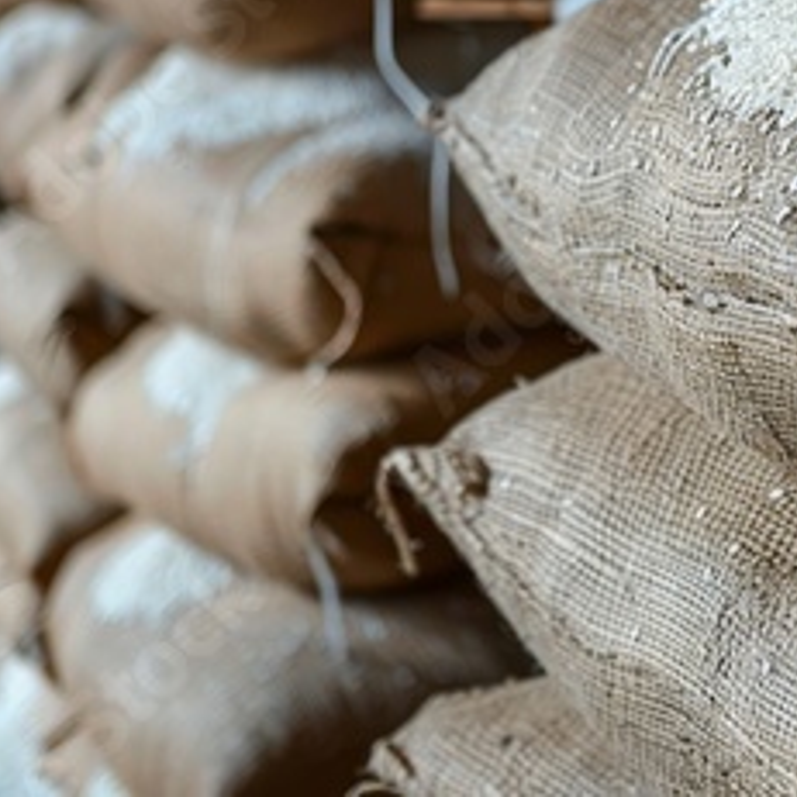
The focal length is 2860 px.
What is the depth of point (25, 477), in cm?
352.8
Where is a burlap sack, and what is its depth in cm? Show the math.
Position in the image: (277, 443)
Opposite edges: (77, 460), (574, 350)
Size in pixels = √((574 - 77)² + (460 - 350)²) = 509 px
Physical size ≈ 52.0 cm
Depth = focal length × physical size / size in pixels = 2860 × 52.0 / 509 = 292.2 cm
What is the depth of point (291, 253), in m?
2.829
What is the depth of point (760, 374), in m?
2.004
